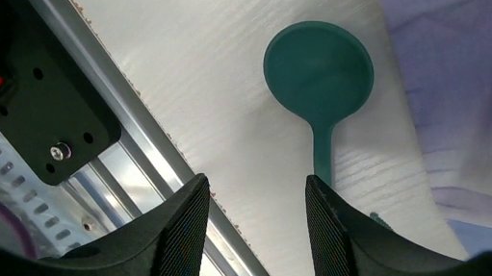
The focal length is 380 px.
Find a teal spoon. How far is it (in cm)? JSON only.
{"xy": [318, 80], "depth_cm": 14.2}
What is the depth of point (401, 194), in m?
0.162
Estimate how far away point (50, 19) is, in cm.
18.3
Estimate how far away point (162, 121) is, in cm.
18.9
